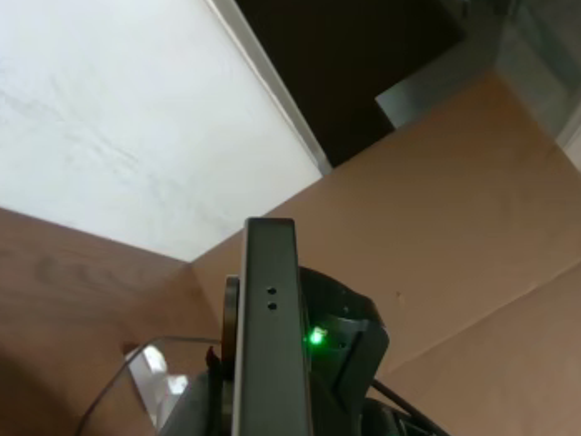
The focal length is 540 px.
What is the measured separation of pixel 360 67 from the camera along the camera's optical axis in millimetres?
1068

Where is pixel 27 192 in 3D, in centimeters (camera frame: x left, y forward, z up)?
(33.2, 67.0, 3.3)

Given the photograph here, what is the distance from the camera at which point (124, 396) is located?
69.5 cm

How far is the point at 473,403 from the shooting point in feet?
3.17

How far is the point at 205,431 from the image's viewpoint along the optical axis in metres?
0.08

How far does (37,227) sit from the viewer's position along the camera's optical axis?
72.4cm

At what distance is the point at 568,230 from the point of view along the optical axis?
990mm

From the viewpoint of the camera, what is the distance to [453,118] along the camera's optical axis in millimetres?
1082

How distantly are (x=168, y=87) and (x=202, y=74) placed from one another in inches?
1.72

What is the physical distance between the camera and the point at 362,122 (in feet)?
3.82

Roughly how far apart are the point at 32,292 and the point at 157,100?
0.27m

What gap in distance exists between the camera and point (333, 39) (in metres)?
0.95

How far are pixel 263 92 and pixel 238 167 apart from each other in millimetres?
201

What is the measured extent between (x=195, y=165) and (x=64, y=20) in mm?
380

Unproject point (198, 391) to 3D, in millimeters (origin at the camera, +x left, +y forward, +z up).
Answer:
(15, 86, -28)

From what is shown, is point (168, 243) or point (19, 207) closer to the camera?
point (19, 207)

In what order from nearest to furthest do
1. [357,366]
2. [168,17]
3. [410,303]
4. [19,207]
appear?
1. [357,366]
2. [168,17]
3. [19,207]
4. [410,303]

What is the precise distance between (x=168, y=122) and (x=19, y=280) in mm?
264

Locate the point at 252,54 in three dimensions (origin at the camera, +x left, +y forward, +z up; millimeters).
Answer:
(48, 668, 204)

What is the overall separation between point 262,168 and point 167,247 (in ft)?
0.86

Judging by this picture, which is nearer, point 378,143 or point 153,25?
point 153,25

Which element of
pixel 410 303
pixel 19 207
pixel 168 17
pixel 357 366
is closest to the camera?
pixel 357 366

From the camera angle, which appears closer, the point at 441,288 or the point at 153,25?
the point at 153,25
